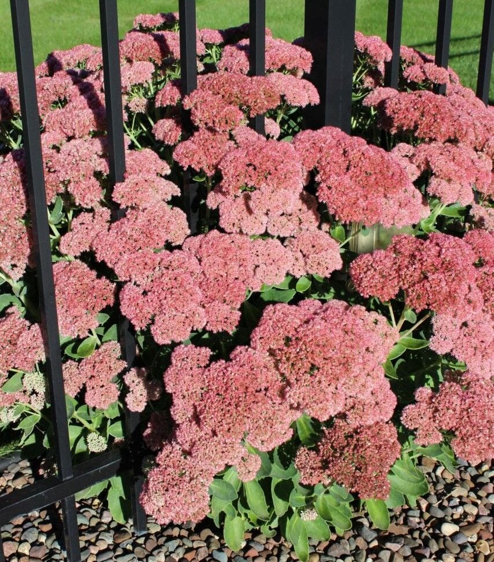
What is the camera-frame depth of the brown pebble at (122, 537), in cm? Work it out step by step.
Edge pixels: (114, 541), (131, 535)
Physical size parallel to the image plane ≈ 6.3 cm
Apparent size = √((131 - 114)² + (541 - 535)²) = 18 px
Focal length ≈ 680 px
Depth = focal length · physical size / apparent size = 680 · 6.3 / 18 = 238.0 cm
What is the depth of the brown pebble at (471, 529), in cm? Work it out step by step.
Edge pixels: (461, 532), (482, 524)
Physical size parallel to the image plane ≈ 8.1 cm
Apparent size = √((482 - 461)² + (532 - 524)²) = 22 px
Depth = focal length · physical size / apparent size = 680 · 8.1 / 22 = 250.4 cm
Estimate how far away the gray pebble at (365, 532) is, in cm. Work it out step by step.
Edge pixels: (358, 526), (374, 539)
Physical size parallel to the image plane ≈ 7.0 cm
Apparent size = √((374 - 358)² + (539 - 526)²) = 21 px
Depth = focal length · physical size / apparent size = 680 · 7.0 / 21 = 226.7 cm
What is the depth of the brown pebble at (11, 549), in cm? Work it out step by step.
Edge pixels: (6, 541), (6, 559)
Physical size parallel to the image plane ≈ 6.3 cm
Apparent size = 559 - 541 = 18 px
Depth = focal length · physical size / apparent size = 680 · 6.3 / 18 = 238.0 cm
